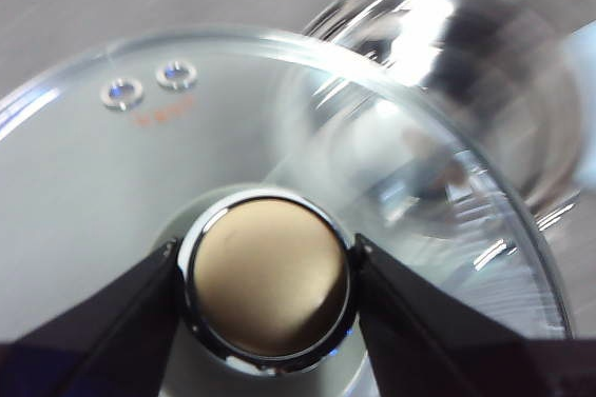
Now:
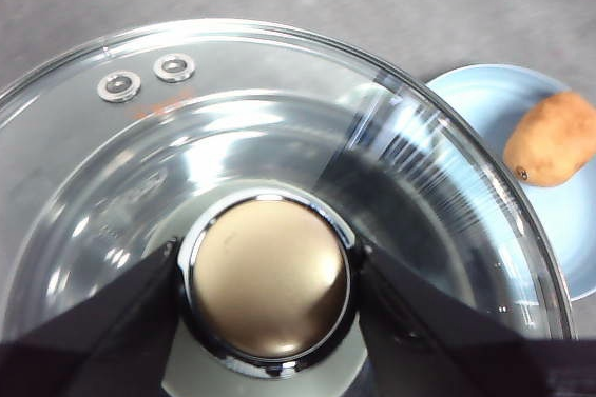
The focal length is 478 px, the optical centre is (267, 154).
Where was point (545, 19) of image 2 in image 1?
out of view
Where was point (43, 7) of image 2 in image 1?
out of view
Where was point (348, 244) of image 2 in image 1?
moved
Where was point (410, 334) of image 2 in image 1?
on the gripper
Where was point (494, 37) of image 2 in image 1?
out of view
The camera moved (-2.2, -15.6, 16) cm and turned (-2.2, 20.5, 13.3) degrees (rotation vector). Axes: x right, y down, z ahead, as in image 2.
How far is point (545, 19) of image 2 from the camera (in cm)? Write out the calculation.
Same point in image 1: out of view, so can't triangulate
Depth by eye ≈ 46.6 cm
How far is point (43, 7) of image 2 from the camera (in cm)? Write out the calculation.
Same point in image 1: out of view, so can't triangulate
Depth by eye ≈ 42.3 cm
